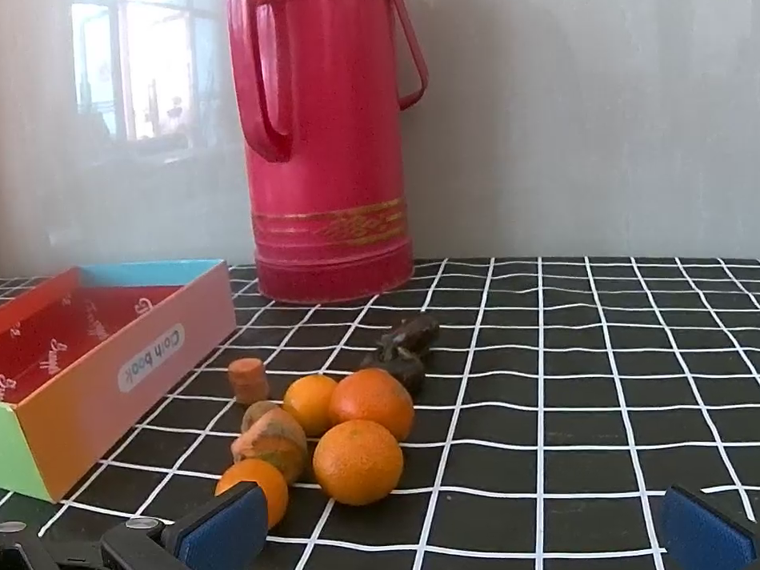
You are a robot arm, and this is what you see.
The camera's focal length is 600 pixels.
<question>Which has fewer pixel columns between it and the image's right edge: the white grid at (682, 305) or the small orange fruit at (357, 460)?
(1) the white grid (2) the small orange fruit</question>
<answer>1</answer>
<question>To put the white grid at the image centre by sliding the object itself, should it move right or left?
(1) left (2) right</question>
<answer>1</answer>
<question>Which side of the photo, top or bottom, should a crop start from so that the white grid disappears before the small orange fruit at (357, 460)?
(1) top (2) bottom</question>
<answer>1</answer>
